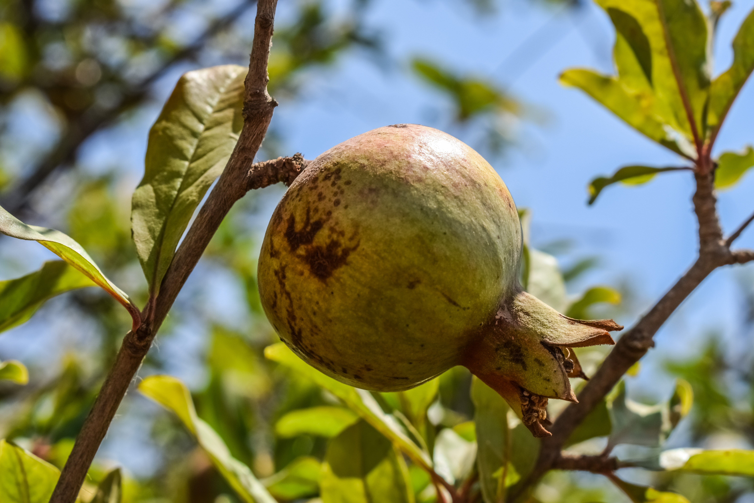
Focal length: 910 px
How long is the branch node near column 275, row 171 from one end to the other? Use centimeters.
1.7
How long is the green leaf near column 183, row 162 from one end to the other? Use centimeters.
6.7
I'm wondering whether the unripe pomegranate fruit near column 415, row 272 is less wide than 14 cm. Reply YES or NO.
YES
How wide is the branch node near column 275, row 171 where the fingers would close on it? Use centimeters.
0.6
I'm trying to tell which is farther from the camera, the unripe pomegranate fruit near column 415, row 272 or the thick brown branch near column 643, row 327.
thick brown branch
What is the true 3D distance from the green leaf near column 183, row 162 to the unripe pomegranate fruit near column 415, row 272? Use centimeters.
8.4
